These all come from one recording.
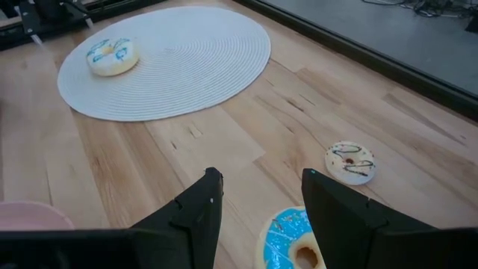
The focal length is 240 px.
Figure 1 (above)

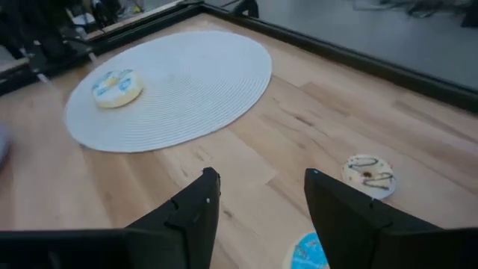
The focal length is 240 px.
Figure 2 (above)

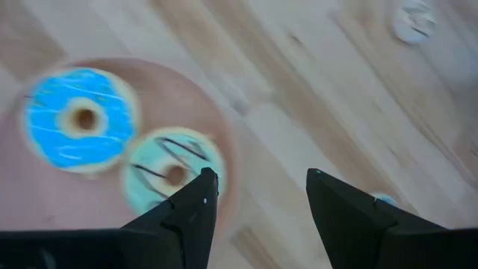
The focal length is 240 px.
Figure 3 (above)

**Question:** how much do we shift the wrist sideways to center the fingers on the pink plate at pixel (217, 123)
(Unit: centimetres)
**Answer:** 3 left

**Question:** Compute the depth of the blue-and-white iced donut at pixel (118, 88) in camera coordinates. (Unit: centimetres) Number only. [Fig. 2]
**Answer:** 38

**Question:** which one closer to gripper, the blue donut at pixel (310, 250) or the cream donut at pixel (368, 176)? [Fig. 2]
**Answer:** blue donut

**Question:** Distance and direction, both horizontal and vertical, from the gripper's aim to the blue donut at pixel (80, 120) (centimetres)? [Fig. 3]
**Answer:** 13 left, 0 up

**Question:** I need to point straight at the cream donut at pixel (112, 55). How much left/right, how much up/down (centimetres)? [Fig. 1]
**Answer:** 22 left, 4 up

